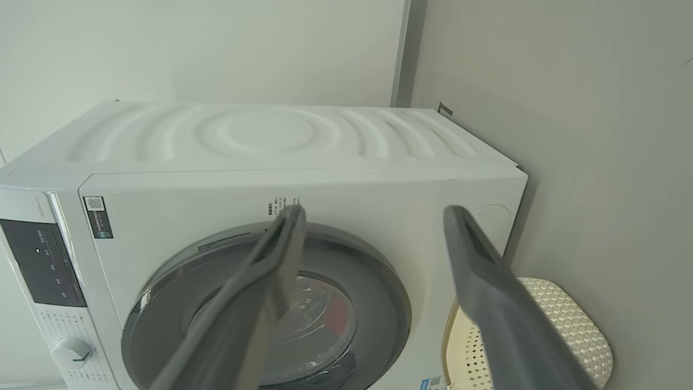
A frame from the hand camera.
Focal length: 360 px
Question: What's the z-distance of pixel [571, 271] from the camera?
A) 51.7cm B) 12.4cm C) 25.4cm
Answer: A

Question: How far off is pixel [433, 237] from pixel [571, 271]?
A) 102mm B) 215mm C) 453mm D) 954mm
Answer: B

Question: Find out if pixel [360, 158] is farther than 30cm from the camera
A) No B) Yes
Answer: B

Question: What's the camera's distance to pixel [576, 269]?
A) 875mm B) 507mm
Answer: B

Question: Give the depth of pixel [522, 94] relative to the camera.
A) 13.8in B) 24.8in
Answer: B

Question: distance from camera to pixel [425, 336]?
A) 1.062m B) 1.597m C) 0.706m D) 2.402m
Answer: C

